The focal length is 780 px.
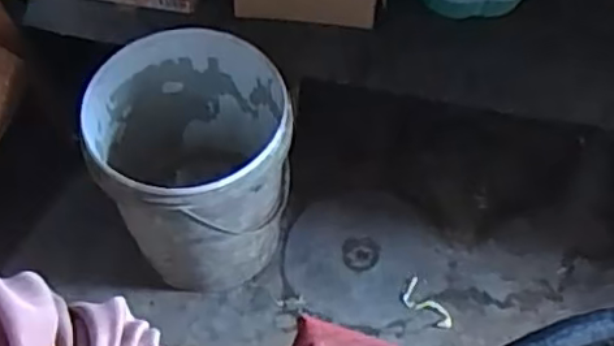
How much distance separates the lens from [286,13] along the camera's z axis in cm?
128.3

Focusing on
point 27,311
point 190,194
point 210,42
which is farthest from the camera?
point 210,42

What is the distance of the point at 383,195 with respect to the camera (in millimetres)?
1459

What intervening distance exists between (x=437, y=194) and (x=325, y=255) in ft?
0.772

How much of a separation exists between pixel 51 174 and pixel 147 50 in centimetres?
32.8

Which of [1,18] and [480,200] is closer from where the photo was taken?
[1,18]

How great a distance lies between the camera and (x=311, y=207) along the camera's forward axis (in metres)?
1.448

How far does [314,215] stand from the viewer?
1441mm

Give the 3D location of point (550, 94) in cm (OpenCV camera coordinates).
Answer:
(39.8, -12.9, 129.2)

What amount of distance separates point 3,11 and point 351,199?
2.289 feet

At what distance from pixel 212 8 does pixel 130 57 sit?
177mm

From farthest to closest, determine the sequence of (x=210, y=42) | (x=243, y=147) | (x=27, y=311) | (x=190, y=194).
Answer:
(x=243, y=147) → (x=210, y=42) → (x=190, y=194) → (x=27, y=311)

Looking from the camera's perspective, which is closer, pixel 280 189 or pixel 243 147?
pixel 280 189

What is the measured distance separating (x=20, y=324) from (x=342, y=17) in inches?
40.42

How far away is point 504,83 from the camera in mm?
1281

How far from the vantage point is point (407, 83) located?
1.298 meters

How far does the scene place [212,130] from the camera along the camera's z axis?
1.377 meters

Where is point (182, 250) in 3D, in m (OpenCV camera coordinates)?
(-0.192, 0.120, 1.206)

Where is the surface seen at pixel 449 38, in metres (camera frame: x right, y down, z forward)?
(0.233, -0.221, 1.288)

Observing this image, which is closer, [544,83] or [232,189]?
[232,189]

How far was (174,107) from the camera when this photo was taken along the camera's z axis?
4.377 ft

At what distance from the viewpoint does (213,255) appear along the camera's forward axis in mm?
1232

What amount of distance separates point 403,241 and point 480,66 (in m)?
0.349
